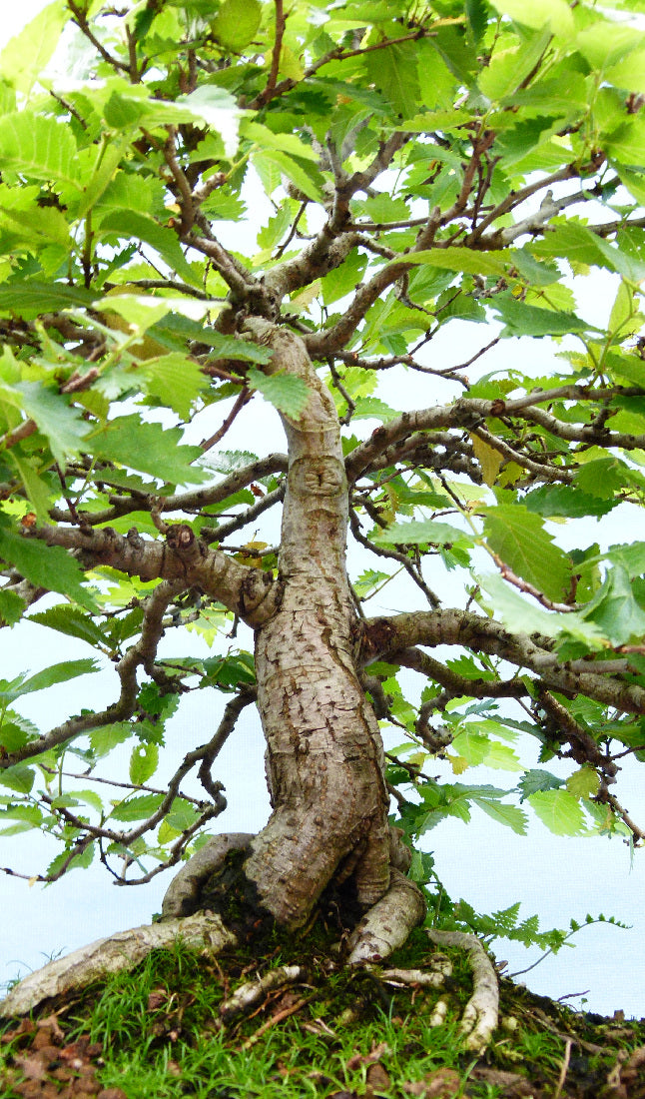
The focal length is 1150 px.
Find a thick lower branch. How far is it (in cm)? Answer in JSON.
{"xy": [173, 564], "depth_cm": 63.1}
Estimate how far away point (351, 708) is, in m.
0.63
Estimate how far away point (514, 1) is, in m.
0.42
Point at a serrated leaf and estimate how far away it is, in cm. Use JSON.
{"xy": [536, 615], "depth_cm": 40.4}
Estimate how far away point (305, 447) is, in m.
0.70
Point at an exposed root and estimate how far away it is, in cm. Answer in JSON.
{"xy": [481, 991], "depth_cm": 53.3}
